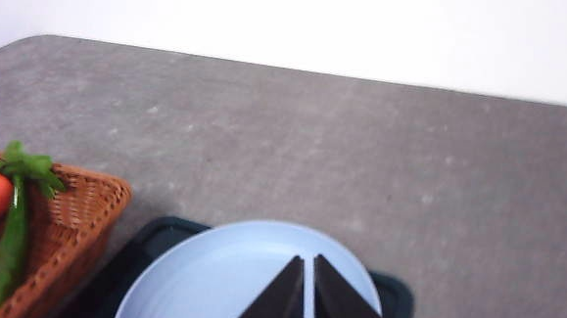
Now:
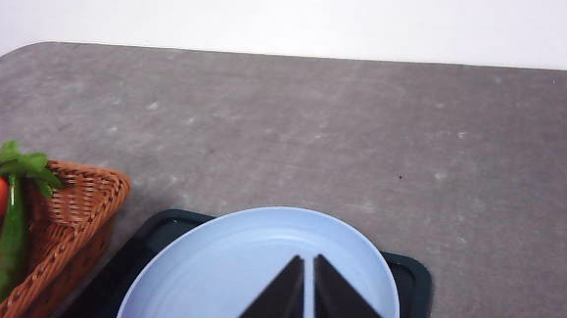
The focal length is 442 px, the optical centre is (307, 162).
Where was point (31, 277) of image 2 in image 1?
[35, 278]
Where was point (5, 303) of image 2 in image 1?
[9, 303]
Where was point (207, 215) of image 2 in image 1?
[202, 225]
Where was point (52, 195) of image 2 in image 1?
[53, 196]
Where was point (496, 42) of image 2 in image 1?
[487, 71]
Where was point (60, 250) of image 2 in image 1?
[62, 254]
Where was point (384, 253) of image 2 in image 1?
[370, 272]
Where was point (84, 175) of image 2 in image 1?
[87, 180]
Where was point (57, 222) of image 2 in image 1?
[56, 222]
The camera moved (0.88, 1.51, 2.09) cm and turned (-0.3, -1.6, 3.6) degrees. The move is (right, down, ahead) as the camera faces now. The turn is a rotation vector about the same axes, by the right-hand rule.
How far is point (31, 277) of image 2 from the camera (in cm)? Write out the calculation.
Match in image 1: (35, 278)
Lens distortion: small
Without the rotation = (35, 278) rotated by (0.3, 1.6, -3.6) degrees = (60, 290)
Shift in x = 60 - 31 = 29 px
Pixels from centre = 60 - 307 = -247 px
Depth = (focal length * move right - pixels from centre * move ahead) / shift = (442 * 0.88 - (-247) * 2.09) / 29 = (388.96 - (-516.23)) / 29 = 905.19 / 29 = 31.2 cm
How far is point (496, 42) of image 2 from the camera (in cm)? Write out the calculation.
Match in image 1: (487, 71)
Lens distortion: small
Without the rotation = (487, 71) rotated by (0.3, 1.6, -3.6) degrees = (496, 56)
Shift in y = 56 - 42 = 14 px
Pixels from centre = 56 - 162 = -106 px
Depth = (focal length * move down - pixels from centre * move ahead) / shift = (442 * 1.51 - (-106) * 2.09) / 14 = (667.42 - (-221.54)) / 14 = 888.96 / 14 = 63.5 cm
